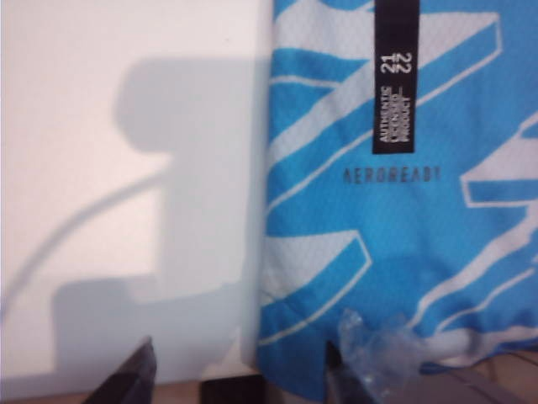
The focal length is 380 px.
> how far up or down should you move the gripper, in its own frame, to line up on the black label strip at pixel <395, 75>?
5.4 cm up
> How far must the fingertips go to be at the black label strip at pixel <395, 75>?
10.0 cm
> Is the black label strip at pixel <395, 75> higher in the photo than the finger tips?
yes
